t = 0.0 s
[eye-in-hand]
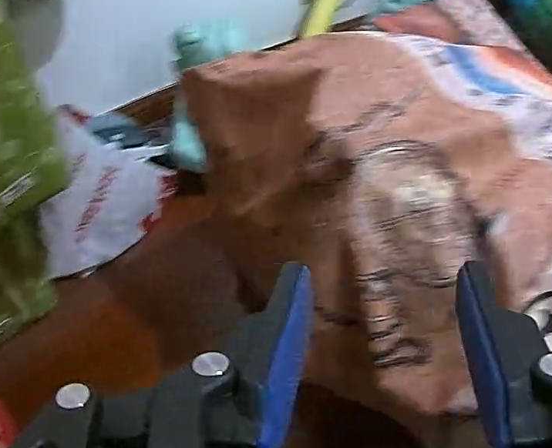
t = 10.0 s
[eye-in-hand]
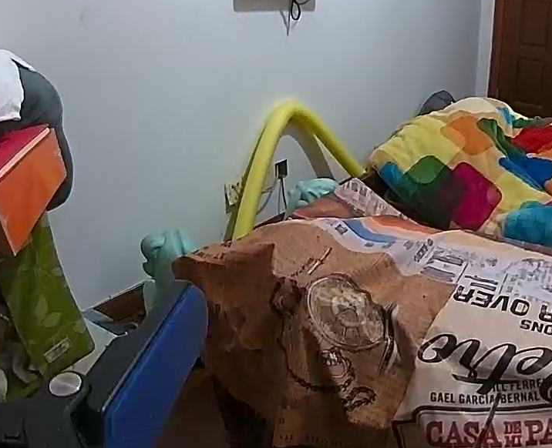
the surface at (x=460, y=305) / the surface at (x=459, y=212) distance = 41.1 cm
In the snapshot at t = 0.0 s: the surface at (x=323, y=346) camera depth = 43.9 cm
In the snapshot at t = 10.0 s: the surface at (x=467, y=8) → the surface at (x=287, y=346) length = 276.5 cm
